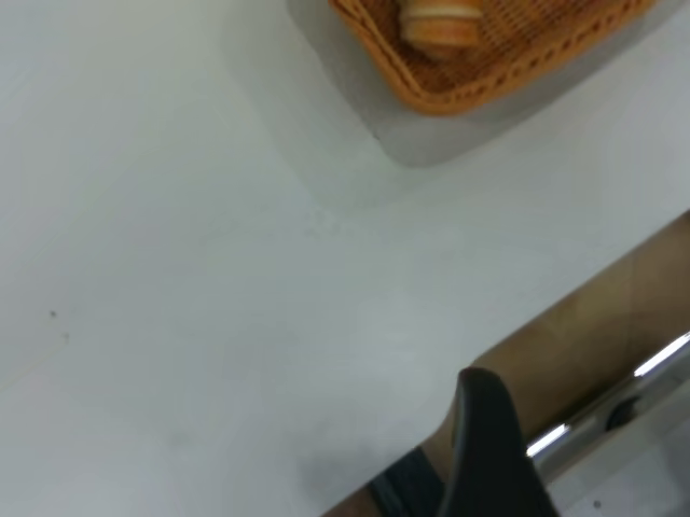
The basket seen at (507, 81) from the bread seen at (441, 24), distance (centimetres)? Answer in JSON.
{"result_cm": 8.4}
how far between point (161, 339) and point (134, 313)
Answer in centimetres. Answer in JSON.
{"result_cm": 2.8}
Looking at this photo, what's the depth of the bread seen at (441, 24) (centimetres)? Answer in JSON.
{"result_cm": 46.3}
